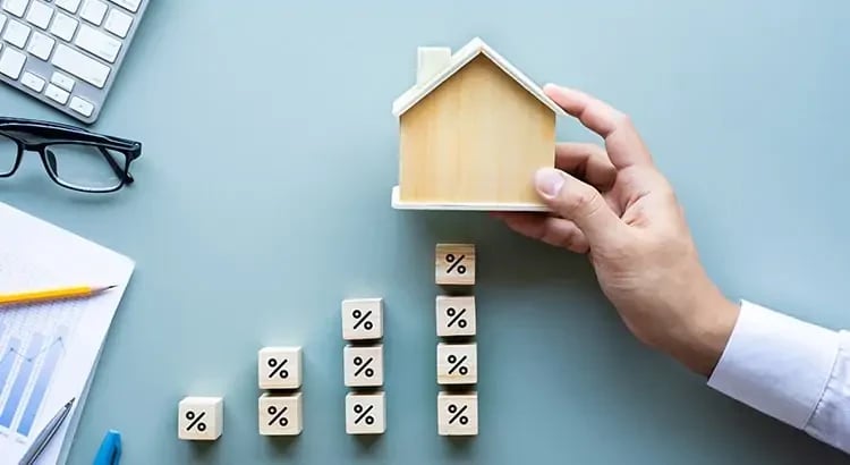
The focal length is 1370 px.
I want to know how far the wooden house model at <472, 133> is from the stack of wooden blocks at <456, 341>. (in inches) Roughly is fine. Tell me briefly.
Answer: They're about 6 inches apart.
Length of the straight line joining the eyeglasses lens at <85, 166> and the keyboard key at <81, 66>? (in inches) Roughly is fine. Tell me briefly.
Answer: Close to 3 inches.
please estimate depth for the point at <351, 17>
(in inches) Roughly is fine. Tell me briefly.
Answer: I'd say 36 inches.
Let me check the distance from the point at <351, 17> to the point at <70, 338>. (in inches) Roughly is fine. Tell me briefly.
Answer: Roughly 11 inches.
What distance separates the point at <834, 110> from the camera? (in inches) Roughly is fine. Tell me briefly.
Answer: Somewhere near 35 inches.
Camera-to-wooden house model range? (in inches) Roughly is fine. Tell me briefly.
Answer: I'd estimate 33 inches.
